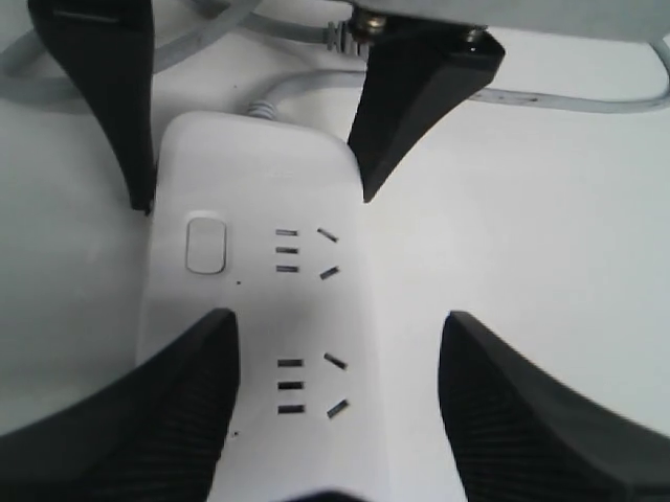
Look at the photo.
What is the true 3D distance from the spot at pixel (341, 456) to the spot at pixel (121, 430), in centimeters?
8.6 centimeters
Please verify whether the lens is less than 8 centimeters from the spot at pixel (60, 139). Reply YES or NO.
NO
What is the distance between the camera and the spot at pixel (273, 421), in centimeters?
13.6 centimeters
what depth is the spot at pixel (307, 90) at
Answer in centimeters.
22.3 centimeters
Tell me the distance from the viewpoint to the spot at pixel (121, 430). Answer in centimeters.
6.6 centimeters
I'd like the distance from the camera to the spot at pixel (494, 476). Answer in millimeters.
86 millimeters
